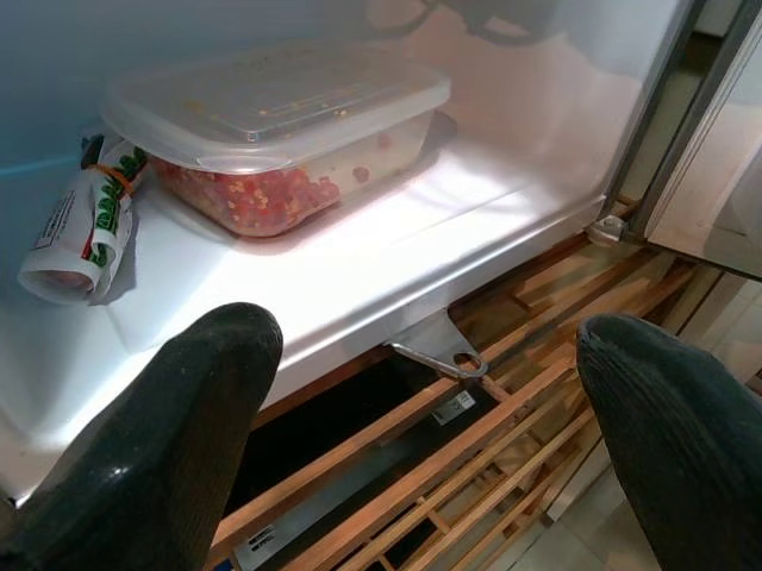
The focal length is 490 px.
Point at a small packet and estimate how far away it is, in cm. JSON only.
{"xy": [73, 262], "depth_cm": 20.3}
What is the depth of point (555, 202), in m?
0.332
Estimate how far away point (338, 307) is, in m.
0.235
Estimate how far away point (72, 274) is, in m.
0.208
